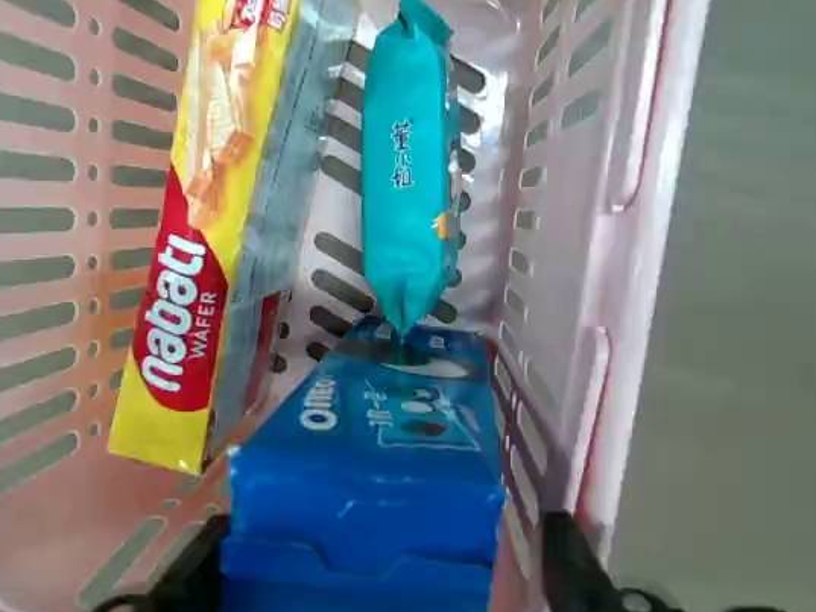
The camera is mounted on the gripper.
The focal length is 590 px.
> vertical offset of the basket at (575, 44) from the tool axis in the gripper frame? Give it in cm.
13.6 centimeters up
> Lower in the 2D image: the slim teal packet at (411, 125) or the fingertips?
the fingertips
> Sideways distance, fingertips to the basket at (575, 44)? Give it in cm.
5.5 centimeters right
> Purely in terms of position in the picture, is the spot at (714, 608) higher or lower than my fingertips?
lower
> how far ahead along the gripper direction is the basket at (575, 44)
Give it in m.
roughly 0.044 meters
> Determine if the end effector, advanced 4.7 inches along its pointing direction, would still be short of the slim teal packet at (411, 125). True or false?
false
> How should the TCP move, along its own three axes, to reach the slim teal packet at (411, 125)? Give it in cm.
0.2 centimeters right, 12.0 centimeters up, 9.0 centimeters forward
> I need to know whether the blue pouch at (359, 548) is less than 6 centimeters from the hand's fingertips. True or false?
true
